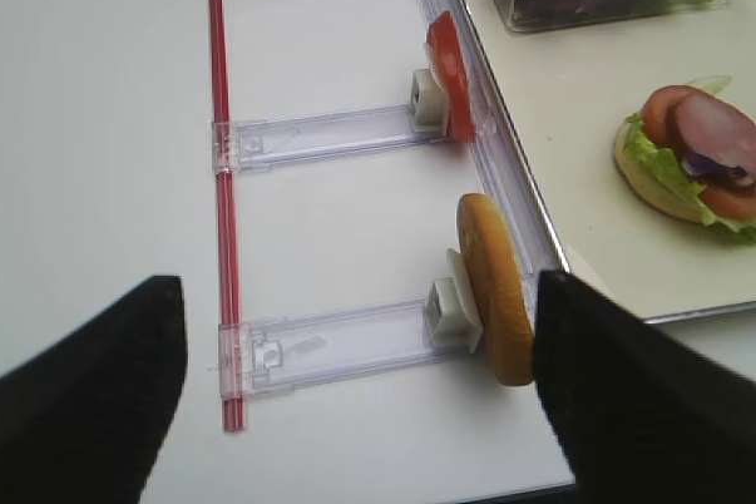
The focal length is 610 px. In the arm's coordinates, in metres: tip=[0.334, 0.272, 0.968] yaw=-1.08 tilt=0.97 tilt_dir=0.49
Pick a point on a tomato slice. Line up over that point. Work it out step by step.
Tomato slice: at (448, 72)
Spot straight below the gripper: (355, 479)
Error right in the image ≈ 0.056 m
Error up in the image ≈ 0.208 m
Image right, in the arm's axes = (cos(yaw), sin(yaw)) = (cos(-1.08), sin(-1.08)) = (0.471, -0.882)
Image up, in the arm's axes = (-sin(yaw), cos(yaw)) = (0.882, 0.471)
Move = error right × image right + error up × image up = 0.056 × (0.471, -0.882) + 0.208 × (0.882, 0.471) = (0.210, 0.049) m
Goal = tip + move = (0.334, 0.272) + (0.210, 0.049) = (0.544, 0.321) m
Distance to move = √(0.210² + 0.049²) = 0.216 m
Lined up before moving (within 0.02 m)? 0.216 ≥ 0.02, so no
